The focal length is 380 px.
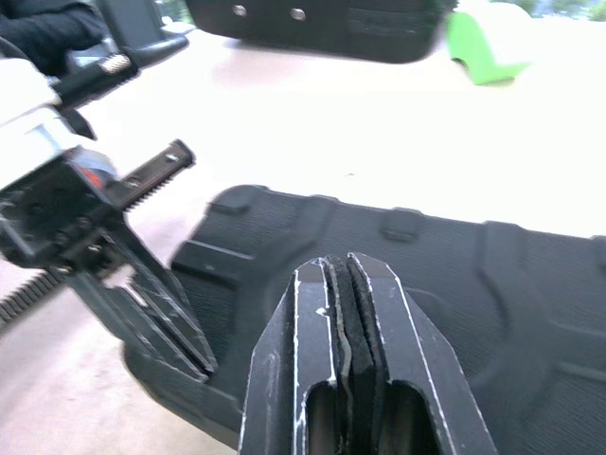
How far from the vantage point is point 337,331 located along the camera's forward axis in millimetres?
66

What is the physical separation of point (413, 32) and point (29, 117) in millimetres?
365

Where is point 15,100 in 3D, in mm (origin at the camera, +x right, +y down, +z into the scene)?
(-104, -48, 136)

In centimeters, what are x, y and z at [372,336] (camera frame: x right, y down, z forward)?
(1.3, 1.9, 6.5)

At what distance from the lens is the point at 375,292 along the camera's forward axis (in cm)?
7.2

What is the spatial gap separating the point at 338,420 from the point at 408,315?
2.2cm

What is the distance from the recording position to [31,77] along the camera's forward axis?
0.142m

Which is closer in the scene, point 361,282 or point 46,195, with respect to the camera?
point 361,282

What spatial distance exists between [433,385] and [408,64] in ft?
1.309

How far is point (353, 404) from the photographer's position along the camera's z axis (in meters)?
0.061

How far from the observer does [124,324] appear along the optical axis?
0.144m

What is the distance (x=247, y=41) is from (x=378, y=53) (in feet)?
0.618

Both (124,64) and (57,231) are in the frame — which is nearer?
(57,231)

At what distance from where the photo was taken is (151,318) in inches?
5.73

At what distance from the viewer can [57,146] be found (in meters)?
0.145

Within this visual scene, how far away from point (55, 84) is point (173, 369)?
0.443 ft

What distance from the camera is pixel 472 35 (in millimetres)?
360

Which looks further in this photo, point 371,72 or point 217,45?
point 217,45

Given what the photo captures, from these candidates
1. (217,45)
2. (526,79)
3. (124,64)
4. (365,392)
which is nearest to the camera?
(365,392)

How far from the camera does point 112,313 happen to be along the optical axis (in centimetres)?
14.7

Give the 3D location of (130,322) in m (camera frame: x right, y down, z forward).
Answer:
(-0.065, 0.036, 0.144)

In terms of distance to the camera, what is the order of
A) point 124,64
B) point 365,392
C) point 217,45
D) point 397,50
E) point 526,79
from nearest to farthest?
1. point 365,392
2. point 124,64
3. point 526,79
4. point 397,50
5. point 217,45
